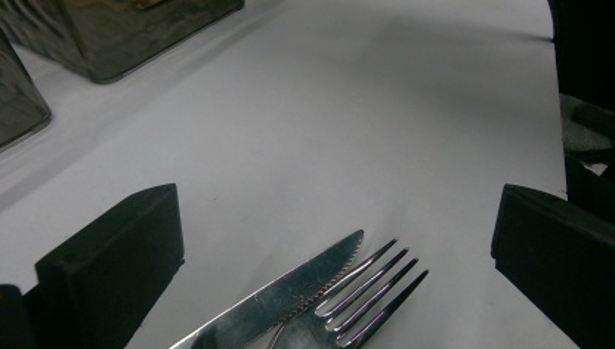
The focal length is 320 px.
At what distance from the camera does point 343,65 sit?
0.783 ft

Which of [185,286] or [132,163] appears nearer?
[185,286]

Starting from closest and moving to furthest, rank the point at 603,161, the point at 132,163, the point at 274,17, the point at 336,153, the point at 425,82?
the point at 132,163 < the point at 336,153 < the point at 425,82 < the point at 274,17 < the point at 603,161

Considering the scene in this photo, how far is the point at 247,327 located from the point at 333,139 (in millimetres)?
110

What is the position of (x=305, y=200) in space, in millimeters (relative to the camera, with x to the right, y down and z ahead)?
(-1, 13, 158)

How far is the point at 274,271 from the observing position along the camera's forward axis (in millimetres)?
134

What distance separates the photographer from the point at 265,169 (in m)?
0.17

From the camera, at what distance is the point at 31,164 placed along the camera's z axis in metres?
0.15

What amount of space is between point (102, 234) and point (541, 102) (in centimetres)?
29.1

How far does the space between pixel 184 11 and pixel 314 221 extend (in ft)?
0.57

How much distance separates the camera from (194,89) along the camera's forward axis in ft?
0.65

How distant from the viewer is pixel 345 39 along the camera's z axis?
10.40 inches

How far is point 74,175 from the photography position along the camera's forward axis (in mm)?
150

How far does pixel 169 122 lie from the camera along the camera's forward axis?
0.588ft

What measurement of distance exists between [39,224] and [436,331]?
6.64 inches

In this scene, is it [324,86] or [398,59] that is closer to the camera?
[324,86]

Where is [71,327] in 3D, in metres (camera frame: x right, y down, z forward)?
(-0.039, 0.026, 0.053)

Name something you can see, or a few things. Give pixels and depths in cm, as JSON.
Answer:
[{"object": "serrated knife", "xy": [290, 290], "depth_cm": 12.7}, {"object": "fork", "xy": [368, 296], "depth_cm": 13.2}]
